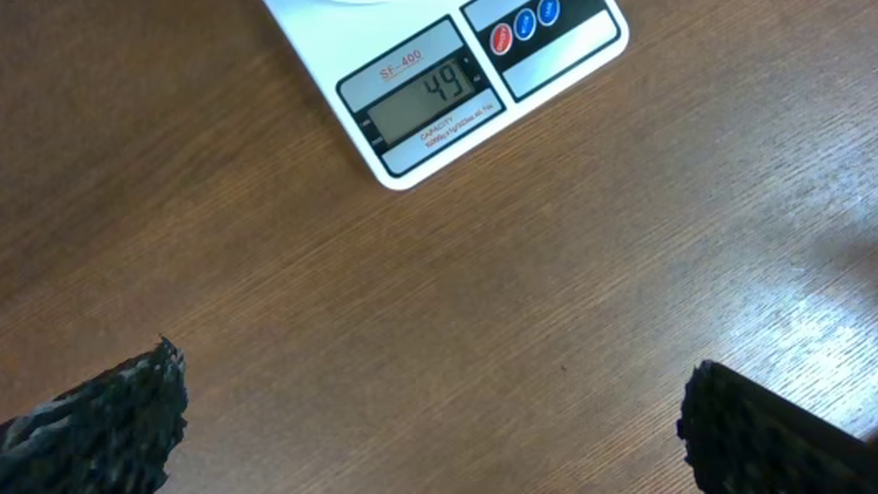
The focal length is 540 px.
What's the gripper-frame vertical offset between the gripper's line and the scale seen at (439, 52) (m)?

0.019 m up.

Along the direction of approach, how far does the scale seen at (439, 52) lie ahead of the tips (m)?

Roughly 0.203 m.

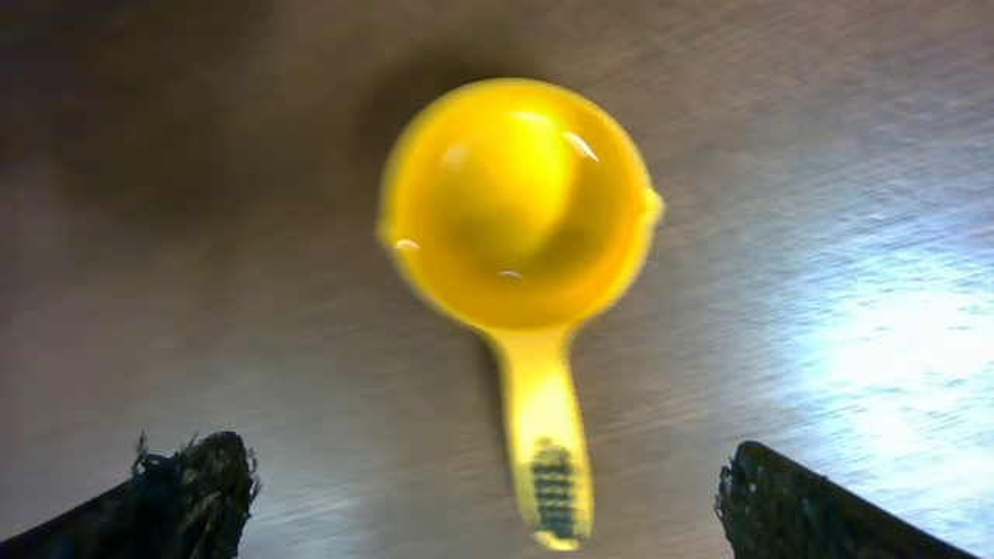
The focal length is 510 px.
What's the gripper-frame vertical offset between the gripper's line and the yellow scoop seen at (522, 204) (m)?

0.028 m up.

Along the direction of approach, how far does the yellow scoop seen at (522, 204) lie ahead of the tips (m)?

Roughly 0.076 m.

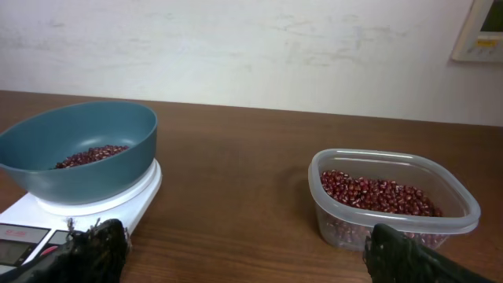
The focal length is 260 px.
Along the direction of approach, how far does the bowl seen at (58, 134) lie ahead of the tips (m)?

Roughly 0.243 m.

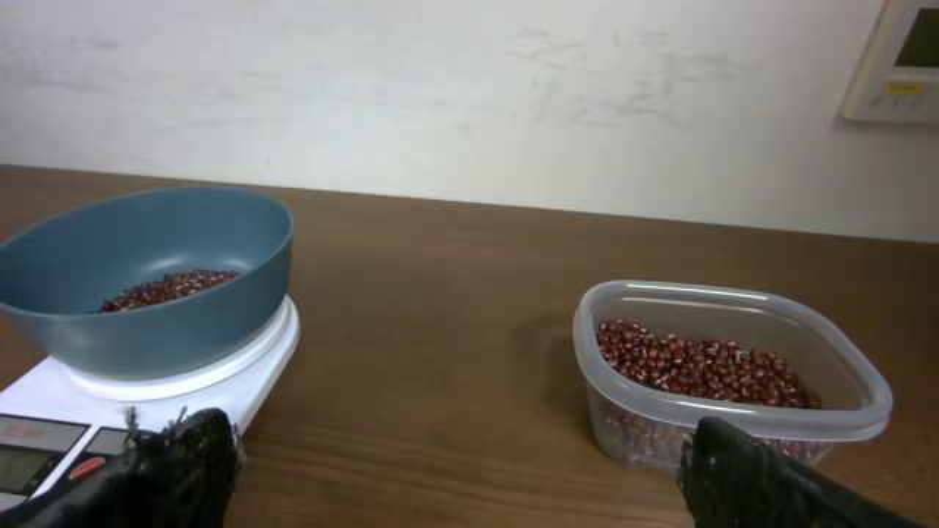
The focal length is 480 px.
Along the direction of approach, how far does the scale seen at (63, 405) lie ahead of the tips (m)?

Roughly 0.148 m.

